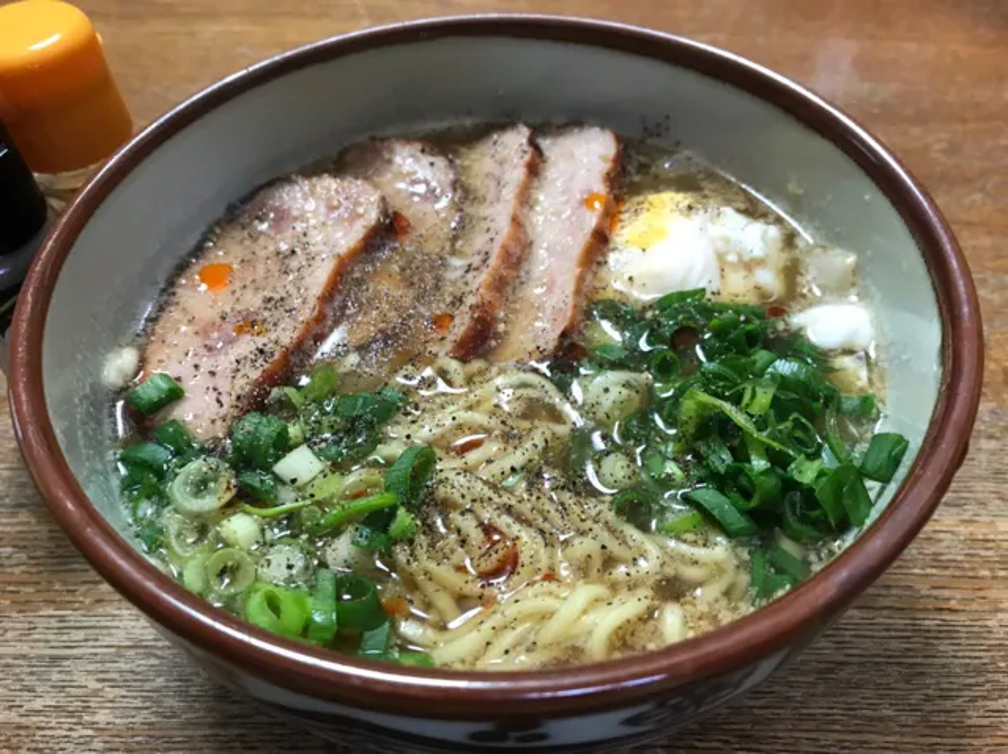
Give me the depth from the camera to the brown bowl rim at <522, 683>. around 22 centimetres
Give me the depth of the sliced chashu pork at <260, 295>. around 32 centimetres
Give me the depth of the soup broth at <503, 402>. around 30 centimetres
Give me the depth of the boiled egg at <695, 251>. around 32 centimetres
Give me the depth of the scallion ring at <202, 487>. around 28 centimetres
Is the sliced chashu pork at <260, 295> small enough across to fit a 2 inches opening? yes
